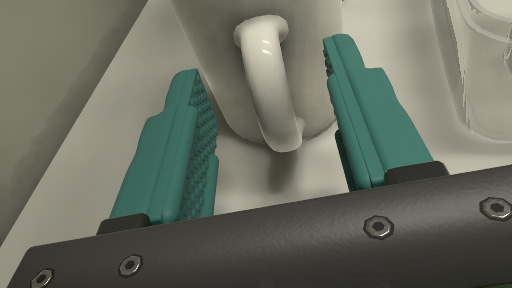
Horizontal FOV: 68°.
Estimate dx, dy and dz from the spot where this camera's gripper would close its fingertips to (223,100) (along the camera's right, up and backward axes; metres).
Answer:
(-0.021, -0.002, -0.045)

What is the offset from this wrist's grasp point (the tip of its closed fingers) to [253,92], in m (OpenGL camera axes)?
(-0.005, -0.006, 0.017)

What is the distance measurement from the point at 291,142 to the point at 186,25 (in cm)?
6.8

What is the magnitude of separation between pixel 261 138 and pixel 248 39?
81 millimetres

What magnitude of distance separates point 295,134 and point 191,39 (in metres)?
0.07

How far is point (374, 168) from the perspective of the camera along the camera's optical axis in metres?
0.08

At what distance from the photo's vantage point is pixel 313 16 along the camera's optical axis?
0.15m

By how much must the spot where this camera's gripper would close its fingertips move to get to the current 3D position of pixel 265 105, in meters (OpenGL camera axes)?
(-0.001, -0.010, 0.016)

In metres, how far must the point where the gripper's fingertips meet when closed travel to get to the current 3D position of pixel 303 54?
0.03

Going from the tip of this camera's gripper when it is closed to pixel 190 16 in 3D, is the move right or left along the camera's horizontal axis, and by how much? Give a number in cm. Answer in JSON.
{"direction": "left", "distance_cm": 3.1}

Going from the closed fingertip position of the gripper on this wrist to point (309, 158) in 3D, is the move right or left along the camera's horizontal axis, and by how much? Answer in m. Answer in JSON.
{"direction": "right", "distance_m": 0.024}

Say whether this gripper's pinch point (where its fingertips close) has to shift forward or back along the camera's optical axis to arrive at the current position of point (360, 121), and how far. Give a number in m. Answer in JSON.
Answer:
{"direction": "back", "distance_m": 0.054}

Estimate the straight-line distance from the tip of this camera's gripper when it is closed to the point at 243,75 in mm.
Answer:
22

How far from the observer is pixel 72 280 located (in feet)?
0.22

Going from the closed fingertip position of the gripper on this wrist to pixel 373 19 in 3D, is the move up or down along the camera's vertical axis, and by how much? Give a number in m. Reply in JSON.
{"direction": "up", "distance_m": 0.063}

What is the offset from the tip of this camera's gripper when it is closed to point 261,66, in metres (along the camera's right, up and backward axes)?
(-0.002, 0.003, 0.020)

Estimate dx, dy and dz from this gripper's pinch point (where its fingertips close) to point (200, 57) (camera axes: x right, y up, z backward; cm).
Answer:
(-3.0, 1.7, -2.6)

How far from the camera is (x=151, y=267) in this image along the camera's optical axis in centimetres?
6.5

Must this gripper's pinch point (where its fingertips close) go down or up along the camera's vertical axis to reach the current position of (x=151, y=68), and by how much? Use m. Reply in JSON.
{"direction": "up", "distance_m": 0.034}

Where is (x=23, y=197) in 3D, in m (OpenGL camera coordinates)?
(-0.155, -0.036, -0.250)
